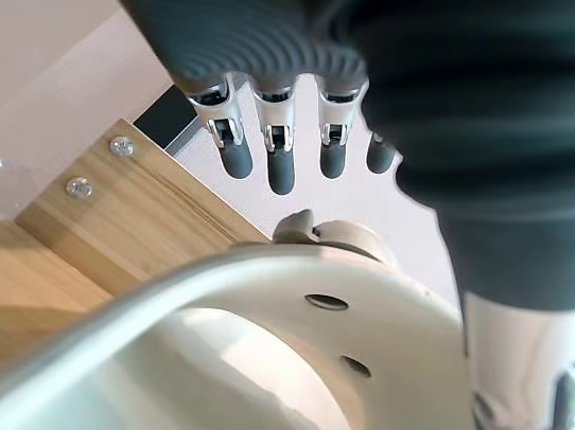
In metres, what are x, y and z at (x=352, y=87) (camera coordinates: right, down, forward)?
(0.020, -0.039, 0.098)

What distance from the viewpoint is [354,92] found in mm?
103

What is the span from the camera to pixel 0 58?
18.4 cm

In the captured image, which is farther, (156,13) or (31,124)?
(31,124)

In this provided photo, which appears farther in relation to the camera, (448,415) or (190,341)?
(190,341)

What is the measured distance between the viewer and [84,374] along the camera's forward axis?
0.06m

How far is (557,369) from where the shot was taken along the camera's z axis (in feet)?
0.14

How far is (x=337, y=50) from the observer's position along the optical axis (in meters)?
0.07

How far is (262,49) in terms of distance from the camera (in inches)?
2.99

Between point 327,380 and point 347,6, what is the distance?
0.11 m

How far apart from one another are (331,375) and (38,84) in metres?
0.20

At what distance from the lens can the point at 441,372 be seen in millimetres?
80

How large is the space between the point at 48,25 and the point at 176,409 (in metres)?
0.22

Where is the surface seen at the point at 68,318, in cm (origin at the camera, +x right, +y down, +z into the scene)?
(-6.1, 2.9, 9.3)

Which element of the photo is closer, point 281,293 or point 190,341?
point 281,293

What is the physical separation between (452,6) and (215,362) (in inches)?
4.52

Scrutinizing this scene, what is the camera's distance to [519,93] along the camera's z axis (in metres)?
0.04
